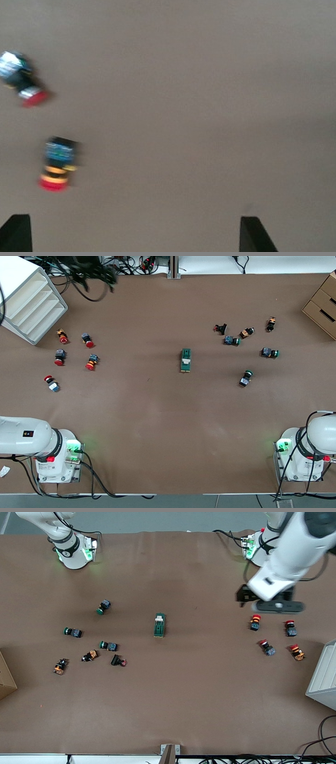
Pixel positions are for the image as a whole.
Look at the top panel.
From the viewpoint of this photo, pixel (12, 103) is 53cm away.
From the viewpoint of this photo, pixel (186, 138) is 54cm away.
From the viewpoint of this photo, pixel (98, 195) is 56cm away.
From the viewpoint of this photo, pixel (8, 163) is 55cm away.
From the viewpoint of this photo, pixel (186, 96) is 53cm away.
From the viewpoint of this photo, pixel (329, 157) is 56cm away.
